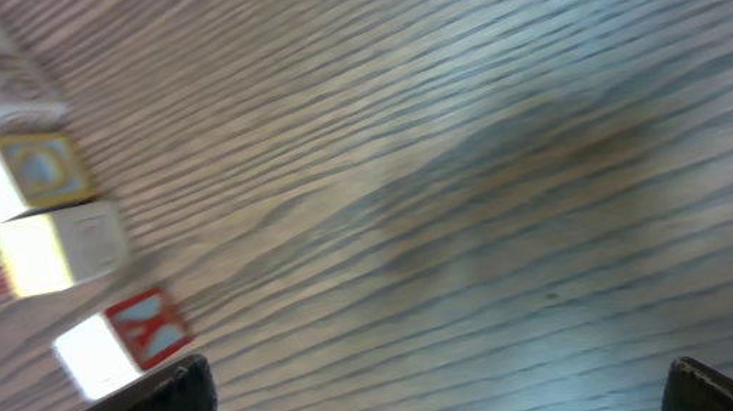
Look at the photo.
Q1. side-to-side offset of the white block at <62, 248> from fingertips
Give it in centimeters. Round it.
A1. 14 centimeters left.

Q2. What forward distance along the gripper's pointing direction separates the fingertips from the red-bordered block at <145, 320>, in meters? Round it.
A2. 0.08 meters from the fingertips.

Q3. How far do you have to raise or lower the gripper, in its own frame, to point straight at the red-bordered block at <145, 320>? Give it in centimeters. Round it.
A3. Move the gripper 5 centimeters down.

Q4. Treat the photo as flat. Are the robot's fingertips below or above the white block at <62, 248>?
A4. The robot's fingertips appear below the white block at <62, 248> in the photo.

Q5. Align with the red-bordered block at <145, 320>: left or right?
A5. Left, no doubt.

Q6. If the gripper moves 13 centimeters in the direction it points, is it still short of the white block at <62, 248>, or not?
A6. No.

